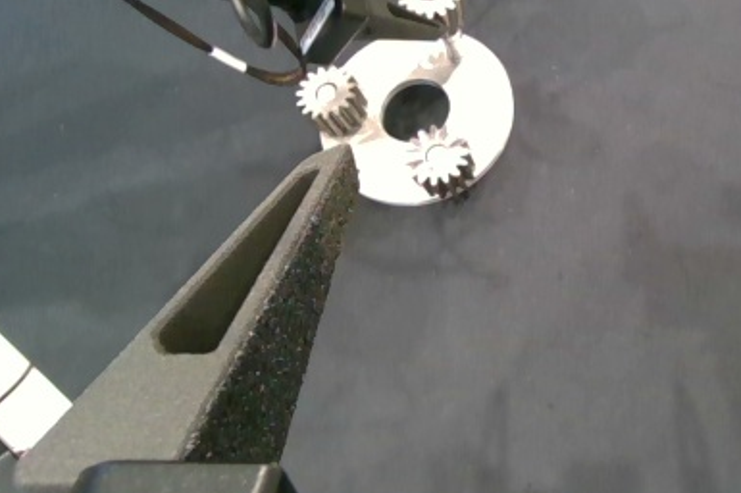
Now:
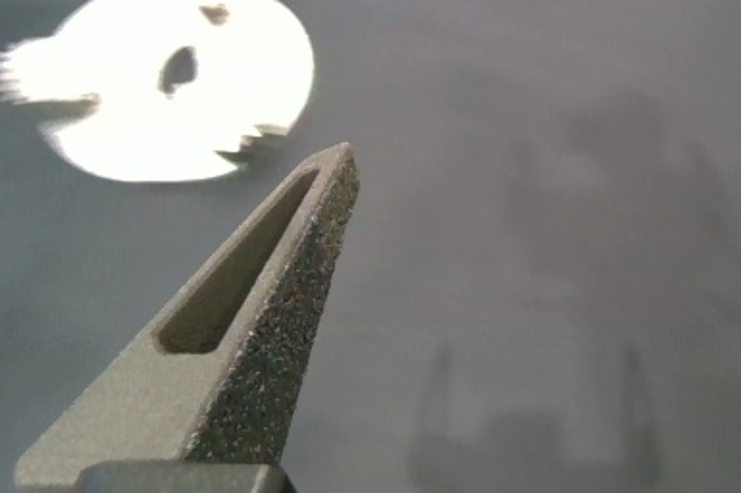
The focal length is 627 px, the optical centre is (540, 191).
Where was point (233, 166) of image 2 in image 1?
[430, 197]
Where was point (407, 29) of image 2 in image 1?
[603, 95]
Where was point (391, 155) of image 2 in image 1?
[569, 212]
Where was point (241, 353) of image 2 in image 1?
on the gripper
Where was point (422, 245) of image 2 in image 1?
[583, 305]
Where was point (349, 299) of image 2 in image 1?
[507, 341]
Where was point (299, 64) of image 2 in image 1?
[501, 113]
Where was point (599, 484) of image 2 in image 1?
out of view
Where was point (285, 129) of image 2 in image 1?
[479, 171]
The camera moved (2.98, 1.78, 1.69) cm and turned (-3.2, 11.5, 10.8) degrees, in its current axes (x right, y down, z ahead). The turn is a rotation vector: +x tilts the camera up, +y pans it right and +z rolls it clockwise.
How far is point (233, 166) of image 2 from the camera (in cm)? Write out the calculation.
Same point in image 1: (430, 197)
Lens distortion: small
Without the rotation = (430, 197) rotated by (3.2, -11.5, -10.8) degrees = (294, 195)
Parallax in x = 294 - 233 = 61 px
Pixels from centre = 294 - 540 = -246 px
Depth = (focal length * move right - pixels from centre * move ahead) / parallax = (627 * 2.98 - (-246) * 1.69) / 61 = (1868.46 - (-415.74)) / 61 = 2284.2 / 61 = 37.4 cm
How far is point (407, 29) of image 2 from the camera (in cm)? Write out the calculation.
Same point in image 1: (603, 95)
Lens distortion: small
Without the rotation = (603, 95) rotated by (3.2, -11.5, -10.8) degrees = (455, 60)
Parallax in x = 455 - 407 = 48 px
Pixels from centre = 455 - 540 = -85 px
Depth = (focal length * move right - pixels from centre * move ahead) / parallax = (627 * 2.98 - (-85) * 1.69) / 48 = (1868.46 - (-143.65)) / 48 = 2012.11 / 48 = 41.9 cm
